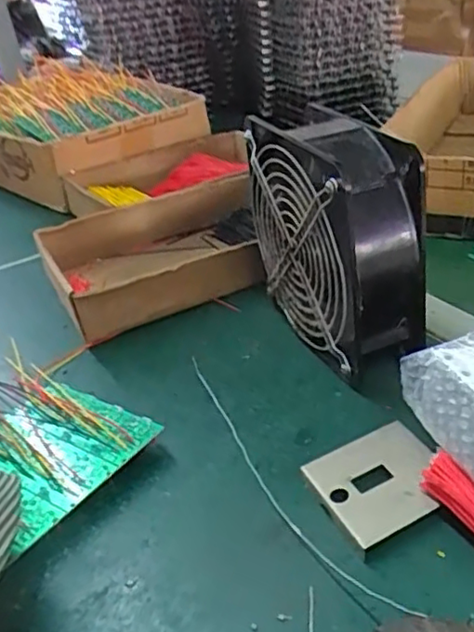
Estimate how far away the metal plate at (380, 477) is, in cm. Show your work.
Edges: (326, 511), (431, 451)
True span ≈ 6.3 cm
Apparent span = √((431 − 326)² + (511 − 451)²) = 121 px
Focal length ≈ 630 px
Depth = focal length × true span / apparent span = 630 × 6.3 / 121 = 32.8 cm
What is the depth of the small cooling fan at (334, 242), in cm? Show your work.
Edges: (329, 109), (350, 381)
True span ≈ 18.2 cm
Apparent span = √((350 − 329)² + (381 − 109)²) = 273 px
Depth = focal length × true span / apparent span = 630 × 18.2 / 273 = 42.0 cm
